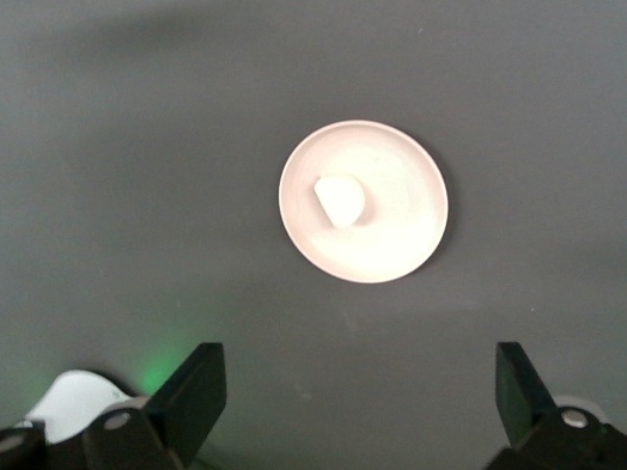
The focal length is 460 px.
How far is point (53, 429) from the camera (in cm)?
65.7
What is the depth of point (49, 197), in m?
0.618
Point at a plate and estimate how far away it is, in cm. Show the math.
Location: (405, 220)
Opposite edges: (279, 202), (448, 202)
Apparent size = 448 − 279 = 169 px
Actual size ≈ 20.0 cm
Depth = focal length × actual size ÷ apparent size = 460 × 20.0 ÷ 169 = 54.4 cm
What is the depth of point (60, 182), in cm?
60.8
